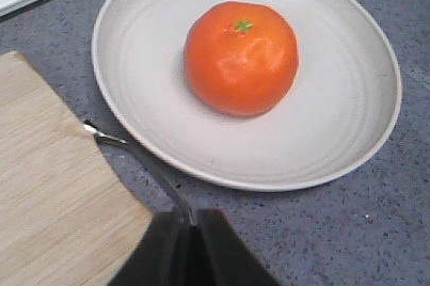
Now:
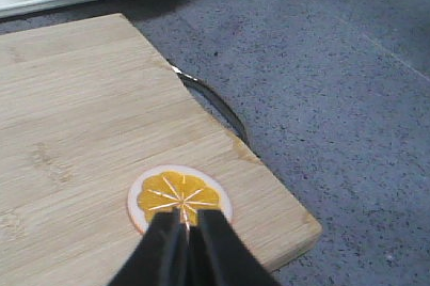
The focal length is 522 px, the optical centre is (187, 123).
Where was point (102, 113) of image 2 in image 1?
[0, 234]
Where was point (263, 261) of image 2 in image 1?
out of view
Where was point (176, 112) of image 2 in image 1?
[97, 212]
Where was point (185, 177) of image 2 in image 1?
out of view
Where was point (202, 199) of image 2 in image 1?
out of view
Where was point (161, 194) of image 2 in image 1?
out of view
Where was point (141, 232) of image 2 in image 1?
out of view
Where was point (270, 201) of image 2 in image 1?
out of view
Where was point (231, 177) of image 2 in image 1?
out of view
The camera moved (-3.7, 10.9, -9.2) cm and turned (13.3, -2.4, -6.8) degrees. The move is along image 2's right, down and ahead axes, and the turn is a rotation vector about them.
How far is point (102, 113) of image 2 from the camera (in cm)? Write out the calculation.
In image 1: (0, 234)
Lens distortion: small
Corrected for the turn = (0, 234) rotated by (-13.3, 2.4, 6.8) degrees = (-9, 343)
Shift in y = 343 - 113 = 230 px
Pixels from centre = 343 - 123 = 220 px
Depth = (focal length * move down - pixels from centre * move ahead) / shift = (522 * 10.9 - 220 * (-9.2)) / 230 = (5689.8 - (-2024)) / 230 = 7713.8 / 230 = 33.5 cm
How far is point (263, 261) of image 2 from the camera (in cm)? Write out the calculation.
In image 1: out of view, so can't triangulate
Depth ~ 27.5 cm
